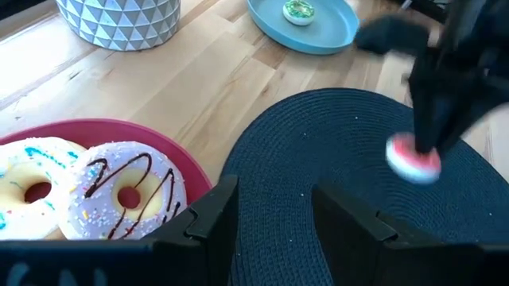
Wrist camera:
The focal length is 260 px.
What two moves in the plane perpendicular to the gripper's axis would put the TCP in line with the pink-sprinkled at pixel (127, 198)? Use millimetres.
Go 103 mm to the left and 43 mm down.
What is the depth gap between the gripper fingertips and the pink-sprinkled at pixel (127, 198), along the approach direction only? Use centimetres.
6.4 cm ahead.
